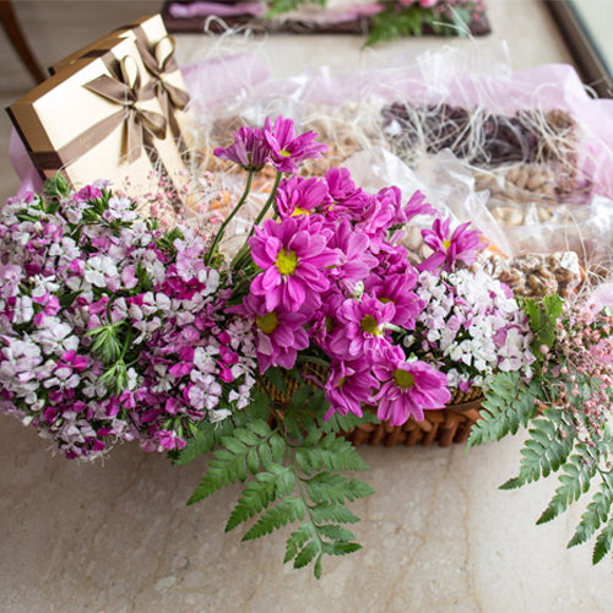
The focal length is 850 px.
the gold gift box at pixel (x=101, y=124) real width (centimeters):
17.4
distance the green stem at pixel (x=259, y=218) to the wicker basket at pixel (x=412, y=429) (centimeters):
27.6
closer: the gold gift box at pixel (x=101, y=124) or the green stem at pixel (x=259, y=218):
green stem
